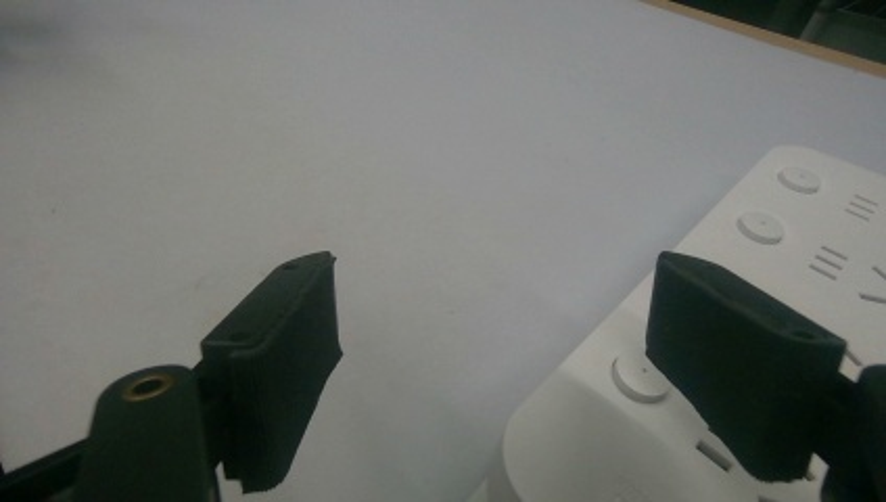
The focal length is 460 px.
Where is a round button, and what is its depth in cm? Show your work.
Location: (761, 226)
Edges: (738, 227), (782, 227)
Span in the image = 782 - 738 = 44 px
True span ≈ 1.5 cm
Depth = focal length * true span / span in the image = 460 * 1.5 / 44 = 15.7 cm
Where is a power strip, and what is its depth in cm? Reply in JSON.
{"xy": [611, 440], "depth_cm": 10.3}
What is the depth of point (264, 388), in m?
0.064
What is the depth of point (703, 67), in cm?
32.4
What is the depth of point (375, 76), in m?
0.291
